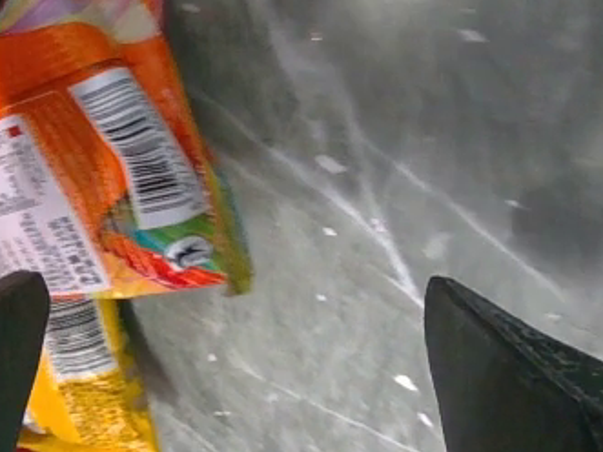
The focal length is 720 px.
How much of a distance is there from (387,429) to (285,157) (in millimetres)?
89

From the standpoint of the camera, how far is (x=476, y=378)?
0.395 ft

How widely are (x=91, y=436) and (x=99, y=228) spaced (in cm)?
10.3

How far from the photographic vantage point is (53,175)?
16.8 cm

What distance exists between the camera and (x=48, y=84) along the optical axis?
154 mm

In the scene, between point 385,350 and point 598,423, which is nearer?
point 598,423

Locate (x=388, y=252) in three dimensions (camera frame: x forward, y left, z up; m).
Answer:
(0.182, -0.022, -0.007)

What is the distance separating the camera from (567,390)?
8.9 cm

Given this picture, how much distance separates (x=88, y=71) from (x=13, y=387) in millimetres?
66

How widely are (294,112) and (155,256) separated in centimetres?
4.8

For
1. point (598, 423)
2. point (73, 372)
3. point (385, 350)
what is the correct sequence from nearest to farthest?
point (598, 423) → point (385, 350) → point (73, 372)

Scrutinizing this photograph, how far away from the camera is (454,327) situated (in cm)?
13.1

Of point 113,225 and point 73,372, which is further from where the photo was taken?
point 73,372

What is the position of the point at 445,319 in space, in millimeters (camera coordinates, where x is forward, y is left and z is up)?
(138, -27, -18)

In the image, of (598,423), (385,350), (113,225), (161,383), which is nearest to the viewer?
(598,423)

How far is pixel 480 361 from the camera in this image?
118 mm

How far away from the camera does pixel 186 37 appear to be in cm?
18.0

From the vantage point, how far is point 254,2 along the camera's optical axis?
0.542 ft

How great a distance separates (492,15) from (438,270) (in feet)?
0.210

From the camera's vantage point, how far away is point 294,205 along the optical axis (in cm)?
19.0

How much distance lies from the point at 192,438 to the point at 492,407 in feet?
0.610

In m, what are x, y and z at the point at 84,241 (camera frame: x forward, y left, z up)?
(0.175, 0.054, -0.004)

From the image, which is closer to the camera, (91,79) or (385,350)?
(91,79)
